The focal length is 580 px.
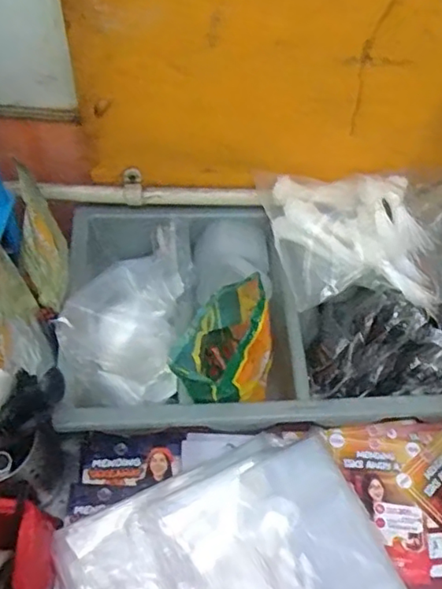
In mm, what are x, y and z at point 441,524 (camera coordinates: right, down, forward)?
(229, 239, 596)

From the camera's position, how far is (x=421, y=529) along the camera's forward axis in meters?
0.594

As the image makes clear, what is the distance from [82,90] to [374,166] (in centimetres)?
34.8

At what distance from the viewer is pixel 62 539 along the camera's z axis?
0.559 meters

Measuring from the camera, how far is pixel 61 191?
685 mm

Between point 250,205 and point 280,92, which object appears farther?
point 250,205

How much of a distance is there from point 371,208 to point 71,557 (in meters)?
0.484

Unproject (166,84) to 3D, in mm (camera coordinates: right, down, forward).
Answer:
(-55, -213, 601)

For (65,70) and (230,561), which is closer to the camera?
(230,561)

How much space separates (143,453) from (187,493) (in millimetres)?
91

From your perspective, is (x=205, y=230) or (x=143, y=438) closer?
(x=143, y=438)

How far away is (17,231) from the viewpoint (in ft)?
2.082

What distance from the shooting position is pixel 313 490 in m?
0.573

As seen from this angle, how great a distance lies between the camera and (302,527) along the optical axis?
0.550 m

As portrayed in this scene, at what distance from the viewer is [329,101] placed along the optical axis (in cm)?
62.7

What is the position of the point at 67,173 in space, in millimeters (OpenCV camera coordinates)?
(-196, -154, 751)

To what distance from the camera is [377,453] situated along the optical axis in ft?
2.091

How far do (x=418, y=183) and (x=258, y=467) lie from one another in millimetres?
379

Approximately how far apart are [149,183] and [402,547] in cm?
48.5

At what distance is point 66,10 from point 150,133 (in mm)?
152

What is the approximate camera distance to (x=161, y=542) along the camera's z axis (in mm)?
527

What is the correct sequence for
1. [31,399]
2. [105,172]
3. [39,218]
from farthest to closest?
[105,172] > [39,218] > [31,399]

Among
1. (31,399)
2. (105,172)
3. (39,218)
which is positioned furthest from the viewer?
(105,172)
